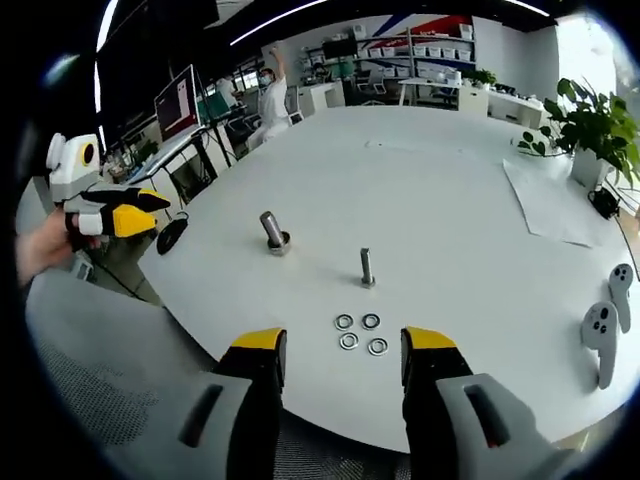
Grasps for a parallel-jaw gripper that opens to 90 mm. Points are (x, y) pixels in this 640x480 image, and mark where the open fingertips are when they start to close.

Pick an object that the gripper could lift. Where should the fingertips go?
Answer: [[261, 238], [285, 225]]

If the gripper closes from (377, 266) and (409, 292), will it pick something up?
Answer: No

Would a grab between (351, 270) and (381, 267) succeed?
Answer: Yes

